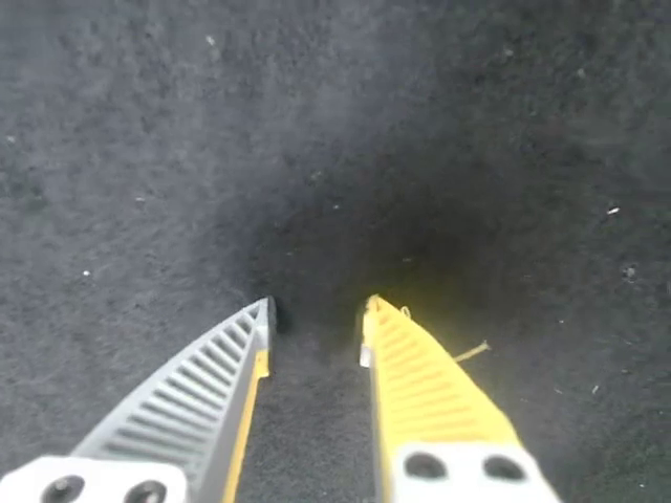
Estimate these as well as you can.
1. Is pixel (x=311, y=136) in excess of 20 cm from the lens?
Nope.
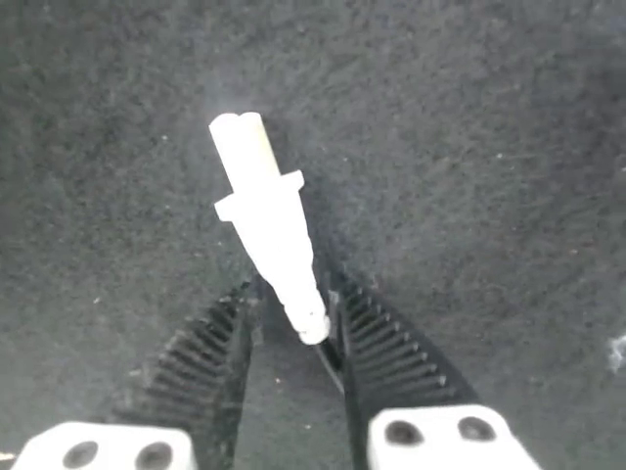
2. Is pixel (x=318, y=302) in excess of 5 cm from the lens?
Yep.
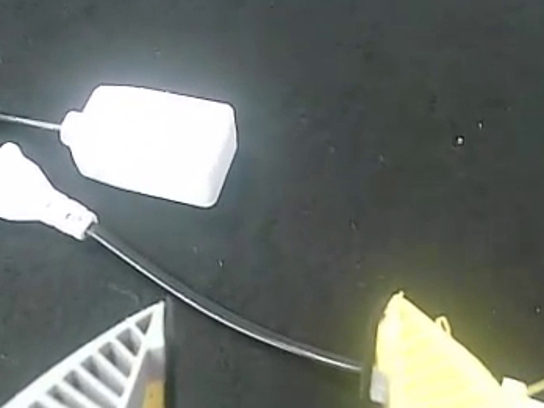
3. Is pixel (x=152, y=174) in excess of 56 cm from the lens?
Nope.
